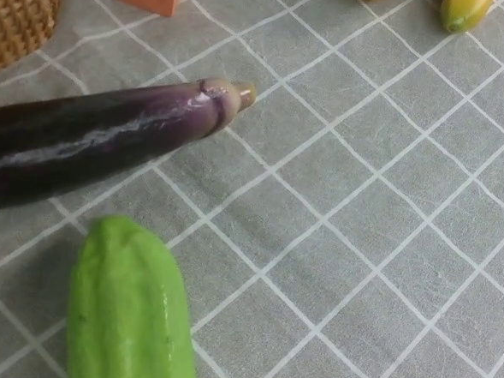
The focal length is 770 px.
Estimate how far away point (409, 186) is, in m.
0.446
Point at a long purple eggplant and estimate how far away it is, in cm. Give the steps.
Location: (26, 150)
Endpoints: (82, 96), (97, 181)
Apparent size = √((97 - 82)² + (181 - 96)²) = 86 px
Real size ≈ 3.9 cm
Depth = focal length × real size / apparent size = 770 × 3.9 / 86 = 34.9 cm
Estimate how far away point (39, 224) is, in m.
0.354
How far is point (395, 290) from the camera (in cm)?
40.4
